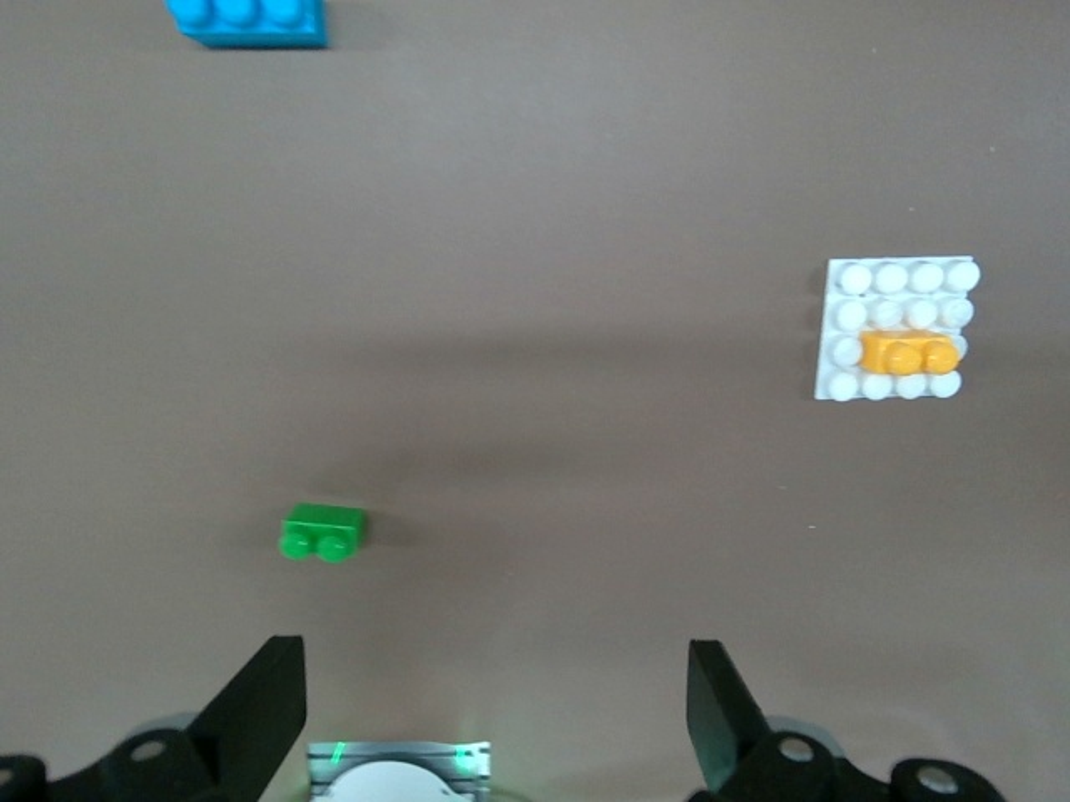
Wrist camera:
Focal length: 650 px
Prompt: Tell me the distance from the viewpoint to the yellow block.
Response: Maybe 55.3 cm.

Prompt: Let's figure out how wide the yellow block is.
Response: 3.8 cm

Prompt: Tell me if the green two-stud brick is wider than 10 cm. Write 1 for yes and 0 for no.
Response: 0

